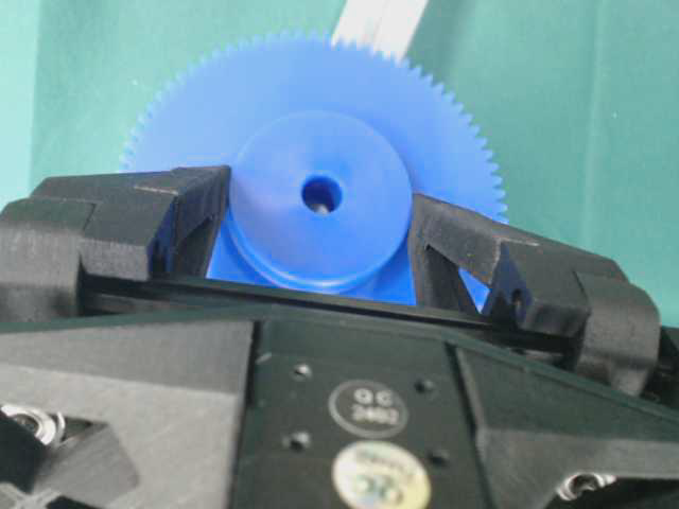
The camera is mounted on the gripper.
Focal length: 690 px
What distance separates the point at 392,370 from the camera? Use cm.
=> Roughly 9.1cm.
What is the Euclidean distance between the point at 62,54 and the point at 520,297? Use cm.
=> Roughly 22.7cm.
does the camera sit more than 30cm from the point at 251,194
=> Nope.
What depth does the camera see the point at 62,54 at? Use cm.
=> Roughly 27.7cm.
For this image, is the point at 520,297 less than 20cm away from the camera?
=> Yep.
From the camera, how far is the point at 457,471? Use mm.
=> Roughly 77mm.
